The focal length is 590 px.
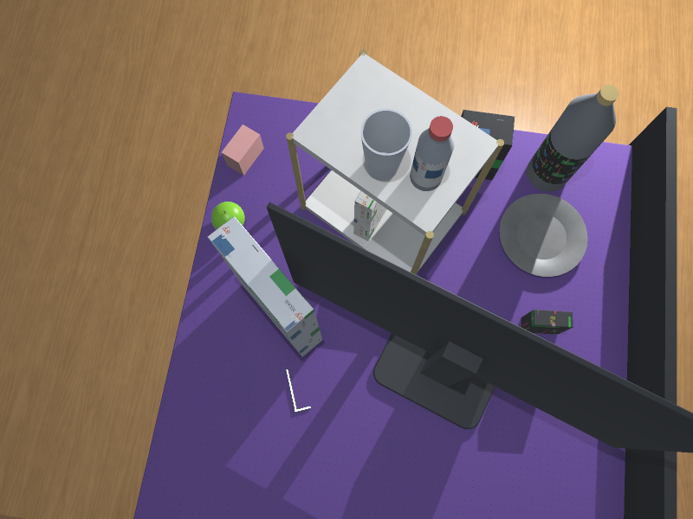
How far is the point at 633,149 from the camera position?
1.266 meters

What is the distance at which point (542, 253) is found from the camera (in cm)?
120.5

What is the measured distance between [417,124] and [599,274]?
53.3 cm

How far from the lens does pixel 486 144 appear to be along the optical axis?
0.934m

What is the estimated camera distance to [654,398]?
653 mm

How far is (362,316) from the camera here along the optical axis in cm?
104.8

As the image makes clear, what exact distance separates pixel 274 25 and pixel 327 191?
128.5 centimetres

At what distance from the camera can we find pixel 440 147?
788 mm

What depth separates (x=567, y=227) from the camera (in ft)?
3.994

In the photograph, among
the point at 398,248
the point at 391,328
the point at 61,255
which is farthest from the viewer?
the point at 61,255

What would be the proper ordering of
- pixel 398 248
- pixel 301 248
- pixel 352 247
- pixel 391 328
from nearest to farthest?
1. pixel 352 247
2. pixel 301 248
3. pixel 391 328
4. pixel 398 248

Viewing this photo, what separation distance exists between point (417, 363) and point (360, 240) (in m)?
0.270

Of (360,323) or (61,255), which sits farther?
(61,255)

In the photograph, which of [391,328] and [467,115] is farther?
[467,115]

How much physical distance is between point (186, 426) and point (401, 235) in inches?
21.84

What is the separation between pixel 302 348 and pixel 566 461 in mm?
533

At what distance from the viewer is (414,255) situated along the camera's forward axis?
1.190 metres

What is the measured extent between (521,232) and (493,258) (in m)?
0.081

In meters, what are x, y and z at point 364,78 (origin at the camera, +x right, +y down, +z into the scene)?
(0.029, -0.296, 0.967)

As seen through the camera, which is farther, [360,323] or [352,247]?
[360,323]

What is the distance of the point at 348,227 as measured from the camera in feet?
3.959

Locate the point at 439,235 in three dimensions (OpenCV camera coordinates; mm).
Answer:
(188, -48, 1201)

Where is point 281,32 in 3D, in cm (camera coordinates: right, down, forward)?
(-24.7, -85.8, 223.9)
